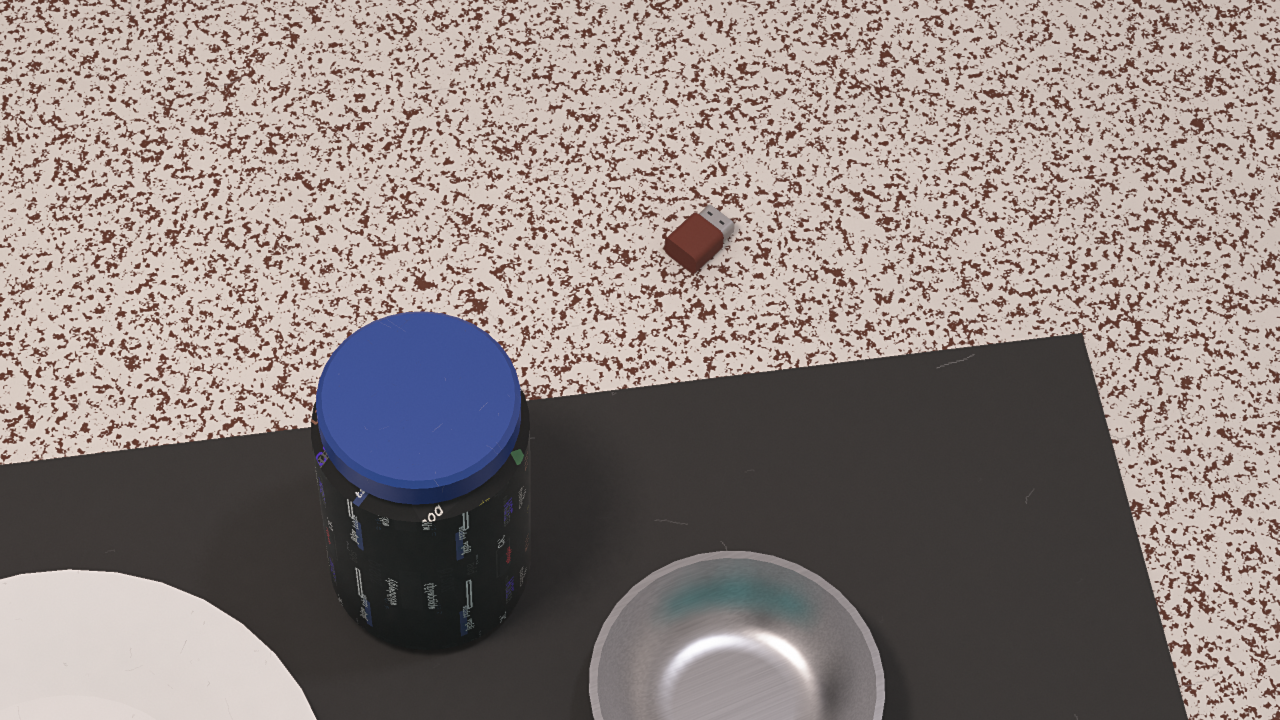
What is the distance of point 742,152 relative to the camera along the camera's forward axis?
3.880 ft

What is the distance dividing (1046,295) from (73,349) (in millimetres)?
384

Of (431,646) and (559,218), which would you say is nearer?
(431,646)

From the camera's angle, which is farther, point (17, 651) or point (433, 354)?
point (17, 651)

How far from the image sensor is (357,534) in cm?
99.2

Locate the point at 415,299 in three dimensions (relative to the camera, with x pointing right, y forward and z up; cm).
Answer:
(-8.9, 114.2, 2.4)

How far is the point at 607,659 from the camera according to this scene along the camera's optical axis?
1040mm

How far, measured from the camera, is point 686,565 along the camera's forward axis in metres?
1.056

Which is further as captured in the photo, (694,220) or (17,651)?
(694,220)

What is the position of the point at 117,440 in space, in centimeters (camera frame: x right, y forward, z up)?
(-20.0, 110.6, -3.1)

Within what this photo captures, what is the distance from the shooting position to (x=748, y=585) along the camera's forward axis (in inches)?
41.85

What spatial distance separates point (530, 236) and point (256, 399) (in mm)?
130

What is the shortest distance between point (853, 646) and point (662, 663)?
70 millimetres

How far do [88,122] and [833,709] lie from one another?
0.394 meters

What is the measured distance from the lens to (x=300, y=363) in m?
1.126

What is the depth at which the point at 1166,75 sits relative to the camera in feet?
3.967

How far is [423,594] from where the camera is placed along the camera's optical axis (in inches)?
40.06
